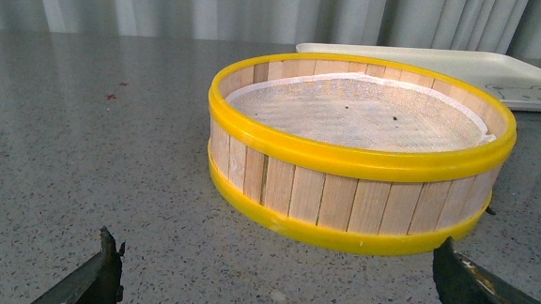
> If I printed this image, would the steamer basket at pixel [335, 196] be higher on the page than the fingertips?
Yes.
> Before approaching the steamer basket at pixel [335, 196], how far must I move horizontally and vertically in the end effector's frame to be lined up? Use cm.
Right: 4.4 centimeters, down: 4.1 centimeters.
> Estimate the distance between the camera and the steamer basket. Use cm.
Roughly 20.5 centimeters.
